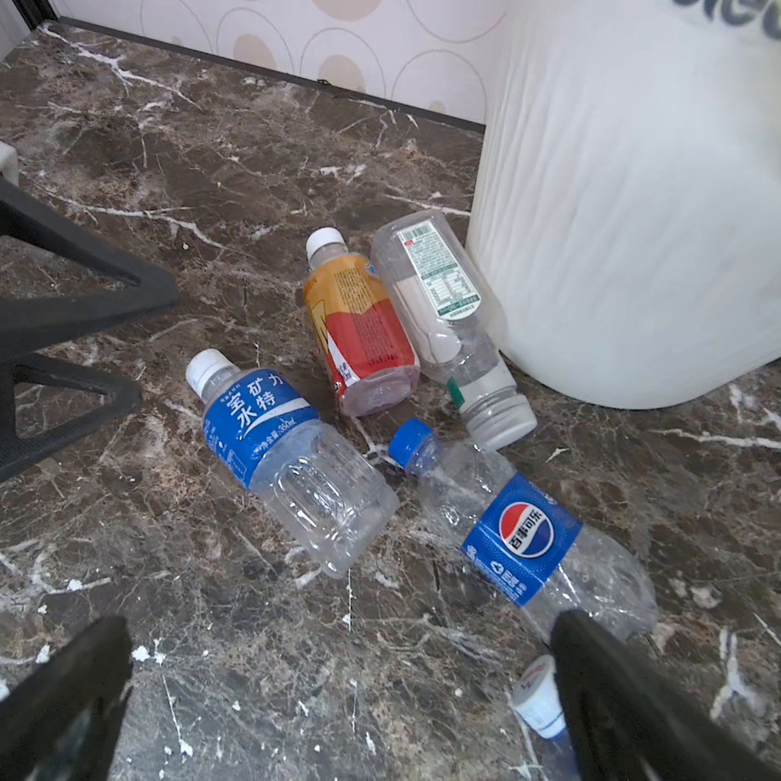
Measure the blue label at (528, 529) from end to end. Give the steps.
Real size: about 5.2 cm
Edge pixels: (490, 579), (552, 499)
Size in pixels = sqrt((552 - 490)^2 + (579 - 499)^2) = 101 px
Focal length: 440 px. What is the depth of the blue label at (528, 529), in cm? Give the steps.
Distance = focal length * real size / size in pixels = 440 * 5.2 / 101 = 22.7 cm
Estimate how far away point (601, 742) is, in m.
0.077
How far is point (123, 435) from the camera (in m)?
0.327
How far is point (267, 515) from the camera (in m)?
0.297
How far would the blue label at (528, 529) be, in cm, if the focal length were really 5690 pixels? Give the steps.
Distance = focal length * real size / size in pixels = 5690 * 5.2 / 101 = 293.0 cm
